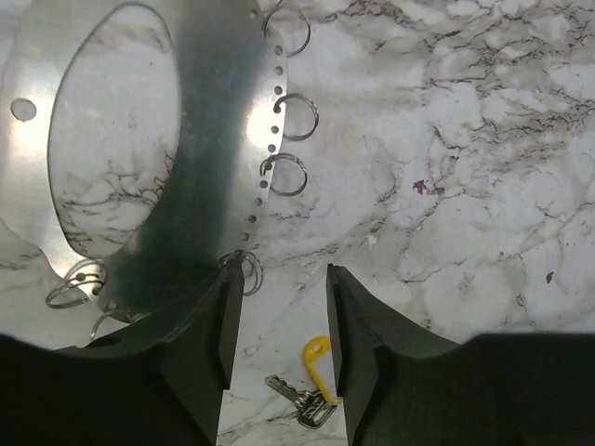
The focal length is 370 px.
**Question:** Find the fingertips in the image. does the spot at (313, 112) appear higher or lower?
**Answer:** Higher

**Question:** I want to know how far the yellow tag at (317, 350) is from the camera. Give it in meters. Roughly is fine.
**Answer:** 0.22 m

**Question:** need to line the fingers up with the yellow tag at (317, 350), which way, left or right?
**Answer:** Right

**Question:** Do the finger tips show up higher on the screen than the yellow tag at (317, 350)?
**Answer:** Yes

